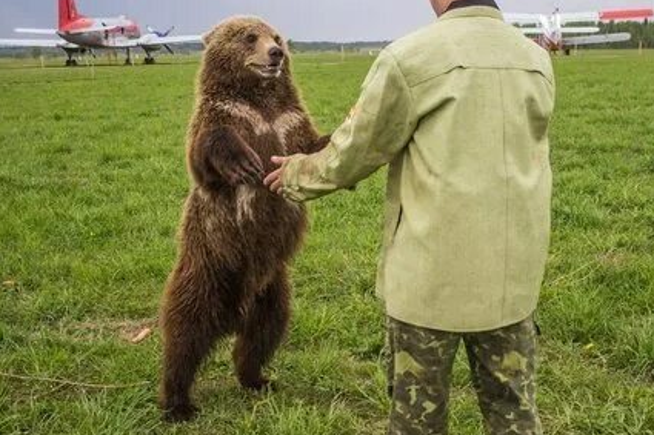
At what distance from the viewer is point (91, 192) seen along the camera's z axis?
10781mm

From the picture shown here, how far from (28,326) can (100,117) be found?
14.0 m

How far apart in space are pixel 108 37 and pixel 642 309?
76246mm

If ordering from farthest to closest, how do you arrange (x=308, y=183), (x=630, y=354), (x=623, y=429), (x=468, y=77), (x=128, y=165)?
(x=128, y=165) > (x=630, y=354) > (x=623, y=429) > (x=308, y=183) > (x=468, y=77)

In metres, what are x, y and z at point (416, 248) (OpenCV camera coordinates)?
(0.33, 0.11, 2.91)

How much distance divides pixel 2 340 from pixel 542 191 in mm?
4725

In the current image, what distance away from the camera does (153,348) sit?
5.87 metres

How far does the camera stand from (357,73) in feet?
125

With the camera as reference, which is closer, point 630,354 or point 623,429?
point 623,429

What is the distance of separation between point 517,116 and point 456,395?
258 cm

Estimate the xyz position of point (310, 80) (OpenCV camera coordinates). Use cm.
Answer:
(-69, -563, 3223)

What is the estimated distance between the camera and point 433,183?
2828 mm

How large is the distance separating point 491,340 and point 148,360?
3282 mm

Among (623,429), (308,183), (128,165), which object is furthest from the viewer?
(128,165)

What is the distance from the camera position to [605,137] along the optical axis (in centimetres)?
1389

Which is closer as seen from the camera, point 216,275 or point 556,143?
point 216,275

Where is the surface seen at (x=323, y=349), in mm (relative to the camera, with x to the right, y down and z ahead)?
(-21, 953, 5673)

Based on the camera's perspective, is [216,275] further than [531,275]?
Yes

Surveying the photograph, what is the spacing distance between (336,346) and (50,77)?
4118 cm

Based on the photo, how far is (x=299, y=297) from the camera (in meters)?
6.88

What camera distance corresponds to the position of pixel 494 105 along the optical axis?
279 cm

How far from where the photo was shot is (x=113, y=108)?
71.2ft

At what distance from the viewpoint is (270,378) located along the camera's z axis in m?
5.24
